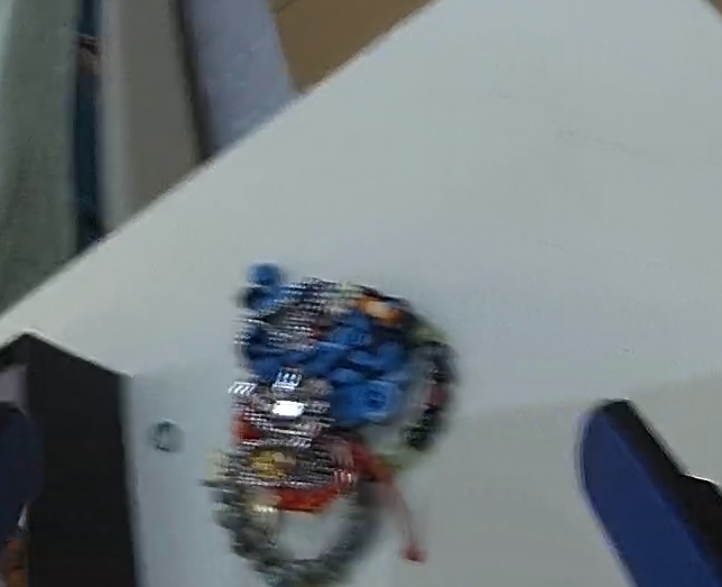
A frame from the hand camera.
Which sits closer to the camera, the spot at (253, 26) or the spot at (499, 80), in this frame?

the spot at (499, 80)

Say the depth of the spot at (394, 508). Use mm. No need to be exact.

around 216 mm

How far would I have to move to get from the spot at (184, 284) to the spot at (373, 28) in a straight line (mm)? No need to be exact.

around 783 mm

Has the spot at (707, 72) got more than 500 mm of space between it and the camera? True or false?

false

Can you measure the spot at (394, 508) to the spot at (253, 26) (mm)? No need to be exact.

around 1086 mm

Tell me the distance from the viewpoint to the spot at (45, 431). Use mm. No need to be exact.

around 245 mm

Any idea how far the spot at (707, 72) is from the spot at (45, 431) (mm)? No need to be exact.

around 274 mm

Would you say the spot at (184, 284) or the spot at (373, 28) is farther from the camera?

the spot at (373, 28)

